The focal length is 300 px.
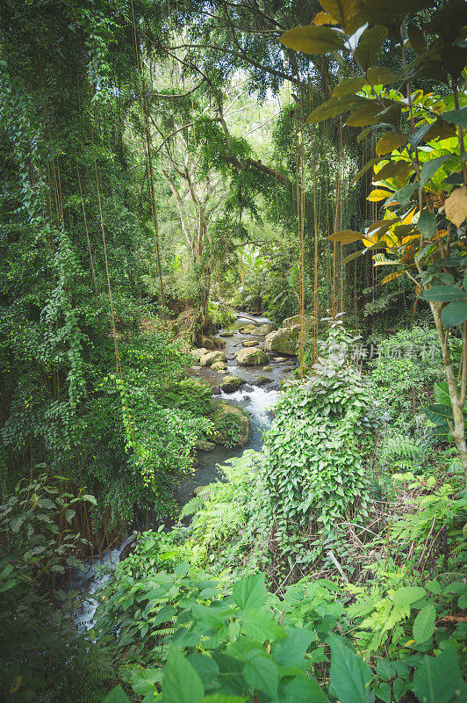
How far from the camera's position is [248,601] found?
22.7 inches

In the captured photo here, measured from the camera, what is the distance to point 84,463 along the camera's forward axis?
11.1 ft

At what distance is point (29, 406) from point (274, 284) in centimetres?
790

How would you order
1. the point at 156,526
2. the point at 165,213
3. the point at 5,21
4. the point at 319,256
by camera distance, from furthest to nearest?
1. the point at 165,213
2. the point at 319,256
3. the point at 156,526
4. the point at 5,21

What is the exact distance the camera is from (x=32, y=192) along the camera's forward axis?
2969mm

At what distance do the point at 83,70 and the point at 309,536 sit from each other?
16.1 ft

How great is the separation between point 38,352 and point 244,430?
12.8ft

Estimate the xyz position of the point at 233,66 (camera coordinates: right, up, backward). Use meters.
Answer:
(-0.01, 5.55, -5.82)

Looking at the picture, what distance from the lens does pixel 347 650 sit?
47cm

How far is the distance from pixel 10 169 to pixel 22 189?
15.9 inches

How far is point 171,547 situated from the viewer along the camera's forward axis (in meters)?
2.17

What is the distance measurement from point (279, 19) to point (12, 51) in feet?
14.0

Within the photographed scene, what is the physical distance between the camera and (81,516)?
3.43 m

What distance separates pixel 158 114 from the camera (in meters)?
6.11

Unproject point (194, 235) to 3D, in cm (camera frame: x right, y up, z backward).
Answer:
(-128, 379, -981)

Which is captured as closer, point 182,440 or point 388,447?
point 388,447

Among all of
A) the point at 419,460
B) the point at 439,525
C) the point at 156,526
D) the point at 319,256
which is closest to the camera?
the point at 439,525

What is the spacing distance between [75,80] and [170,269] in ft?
8.75

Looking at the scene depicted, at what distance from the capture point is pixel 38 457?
11.0ft

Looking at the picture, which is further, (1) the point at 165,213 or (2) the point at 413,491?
(1) the point at 165,213

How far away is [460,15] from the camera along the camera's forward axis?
0.57 metres

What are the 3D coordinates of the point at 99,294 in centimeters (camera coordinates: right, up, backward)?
(-151, 64, -337)
